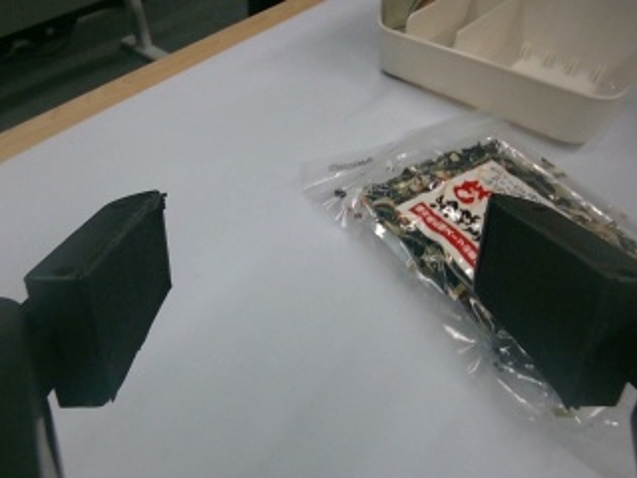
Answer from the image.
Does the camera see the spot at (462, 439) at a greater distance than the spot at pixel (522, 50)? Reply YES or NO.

NO

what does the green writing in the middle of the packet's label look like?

it isn't green, the writing is black, red and white.

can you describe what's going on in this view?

a gripper with two dark jaws is open over a white tabletop. a clear plastic packet of dried, dark flaky stuff with a japanese label lies on the right, partly behind one jaw. a plastic container with dividers sits behind it, and the table has a wooden edge.

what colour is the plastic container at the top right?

it's a cream or off-white colour.

